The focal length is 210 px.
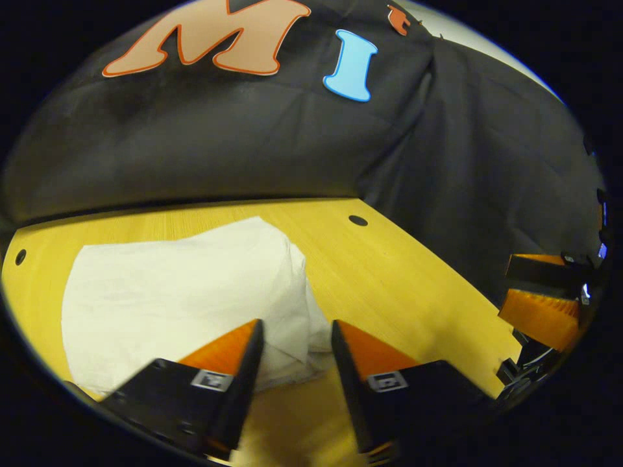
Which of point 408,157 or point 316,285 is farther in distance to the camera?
point 408,157

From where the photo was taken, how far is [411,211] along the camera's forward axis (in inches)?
25.53

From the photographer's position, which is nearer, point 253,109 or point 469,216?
point 253,109

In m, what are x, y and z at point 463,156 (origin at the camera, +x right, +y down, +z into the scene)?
(0.471, -0.270, 0.472)

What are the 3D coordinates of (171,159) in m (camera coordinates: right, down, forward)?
(-0.239, -0.147, 0.278)

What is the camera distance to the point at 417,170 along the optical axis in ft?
1.964

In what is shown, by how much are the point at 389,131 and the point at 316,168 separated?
28.2 centimetres

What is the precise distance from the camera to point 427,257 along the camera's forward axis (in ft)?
1.418

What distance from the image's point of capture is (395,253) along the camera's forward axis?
1.367 feet

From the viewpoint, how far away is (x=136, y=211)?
0.998ft

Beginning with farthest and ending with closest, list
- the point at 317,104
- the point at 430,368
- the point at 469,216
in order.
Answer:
1. the point at 469,216
2. the point at 317,104
3. the point at 430,368

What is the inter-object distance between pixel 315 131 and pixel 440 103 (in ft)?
1.605

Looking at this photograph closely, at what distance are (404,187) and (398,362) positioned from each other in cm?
68.0

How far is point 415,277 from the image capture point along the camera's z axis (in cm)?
35.0

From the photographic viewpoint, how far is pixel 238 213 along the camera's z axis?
1.319 feet

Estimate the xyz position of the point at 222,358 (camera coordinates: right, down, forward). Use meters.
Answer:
(-0.044, 0.071, 0.080)

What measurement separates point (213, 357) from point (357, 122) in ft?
1.830

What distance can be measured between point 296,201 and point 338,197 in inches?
5.90

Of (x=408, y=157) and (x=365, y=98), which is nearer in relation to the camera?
(x=365, y=98)

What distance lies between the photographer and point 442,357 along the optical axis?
19.1 centimetres

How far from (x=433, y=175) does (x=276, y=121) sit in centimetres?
51.2

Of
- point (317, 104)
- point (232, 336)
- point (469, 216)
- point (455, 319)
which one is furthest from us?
point (469, 216)

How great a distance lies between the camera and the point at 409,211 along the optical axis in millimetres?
654
